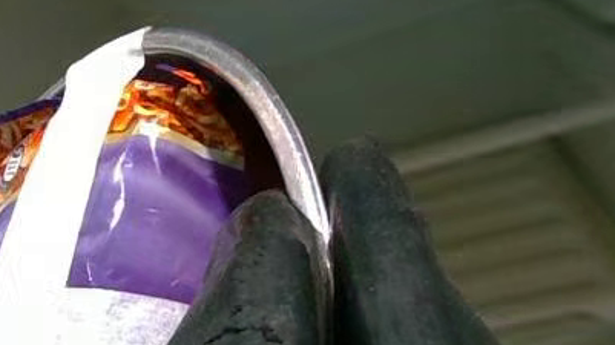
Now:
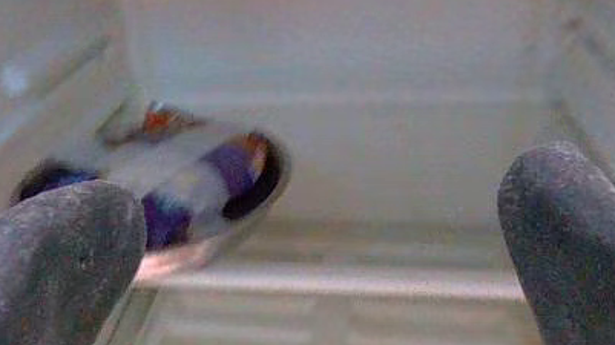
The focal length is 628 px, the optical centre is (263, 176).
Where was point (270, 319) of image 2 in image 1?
hidden
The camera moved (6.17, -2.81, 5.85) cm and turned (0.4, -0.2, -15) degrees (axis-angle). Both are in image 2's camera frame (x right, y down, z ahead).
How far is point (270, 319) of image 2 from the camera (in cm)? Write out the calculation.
In image 1: hidden, so can't triangulate
Estimated depth ≈ 52.7 cm
